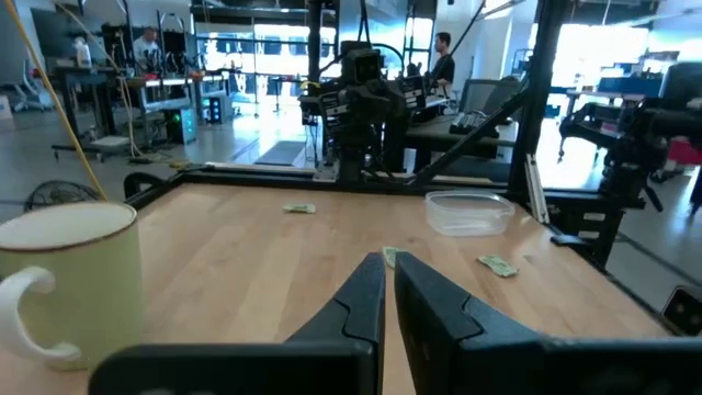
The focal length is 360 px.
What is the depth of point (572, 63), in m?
4.479
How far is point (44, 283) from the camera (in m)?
0.259
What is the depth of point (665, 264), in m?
2.571
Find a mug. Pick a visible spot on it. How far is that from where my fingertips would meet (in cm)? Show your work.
Where the fingertips would meet: pixel (386, 263), depth ≈ 11.0 cm
Mug: pixel (71, 305), depth ≈ 27.8 cm
Forward = object depth - fingertip depth = 27.8 - 11.0 = 16.8 cm
Right of the fingertips ≈ -23.3 cm
Down from the fingertips ≈ 6.3 cm
Straight-line distance = sqrt(forward^2 + right^2 + down^2) = sqrt(16.8^2 + (-23.3)^2 + 6.3^2) = 29.4 cm
